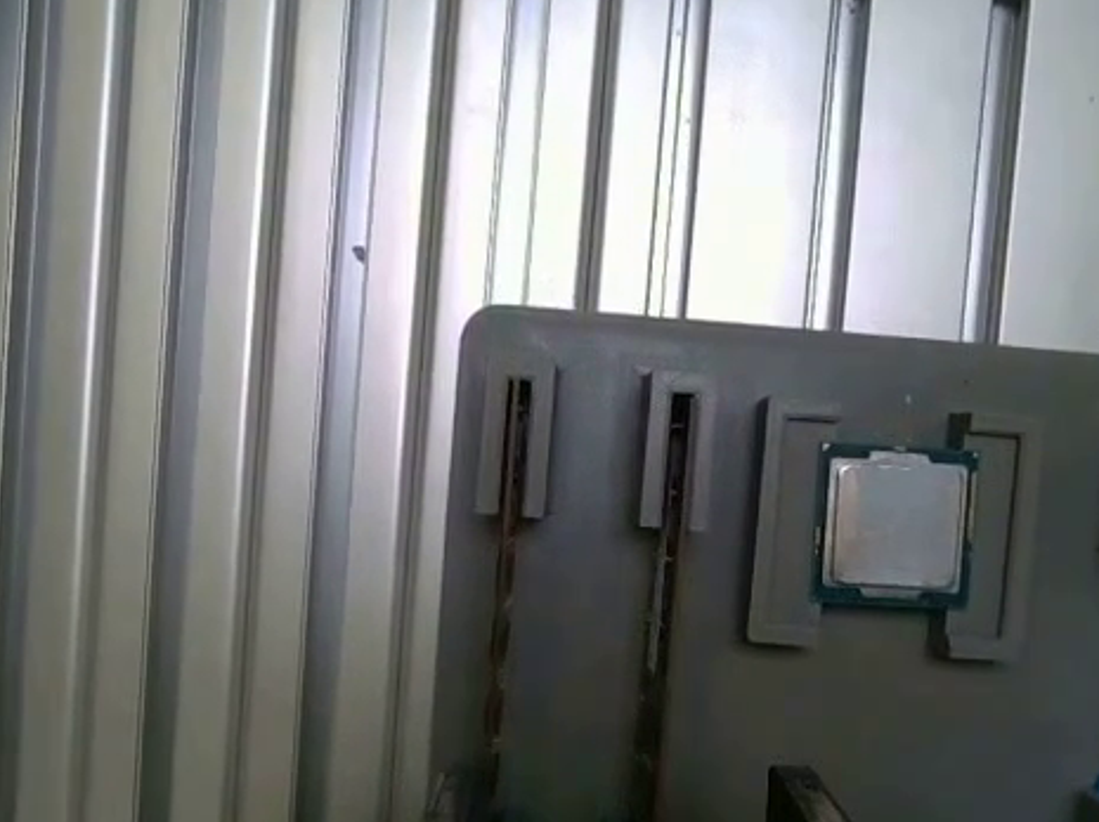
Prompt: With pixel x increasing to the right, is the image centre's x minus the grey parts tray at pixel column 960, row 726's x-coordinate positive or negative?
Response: negative

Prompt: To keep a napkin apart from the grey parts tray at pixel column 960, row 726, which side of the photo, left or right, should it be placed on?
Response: left

